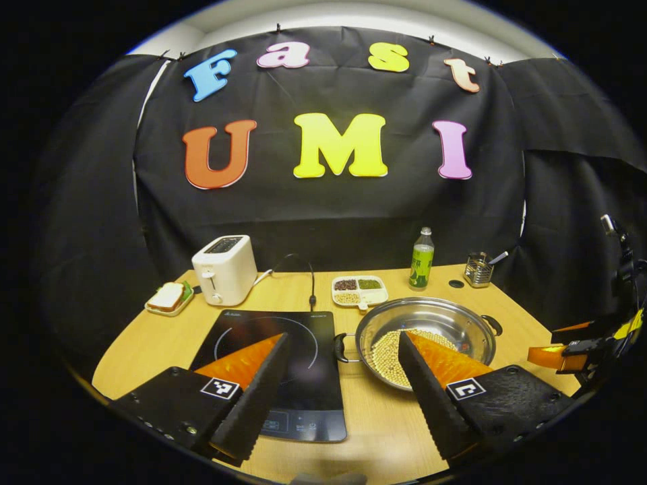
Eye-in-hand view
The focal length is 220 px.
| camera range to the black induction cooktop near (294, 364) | 287 millimeters |
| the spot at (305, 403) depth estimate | 213 millimeters |
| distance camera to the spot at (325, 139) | 688 millimeters |
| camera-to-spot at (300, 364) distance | 288 millimeters |
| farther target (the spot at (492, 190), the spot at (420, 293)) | the spot at (492, 190) |
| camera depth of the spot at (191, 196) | 711 millimeters |
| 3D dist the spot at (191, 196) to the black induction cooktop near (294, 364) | 759 millimeters |
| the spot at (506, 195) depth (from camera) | 687 millimeters |
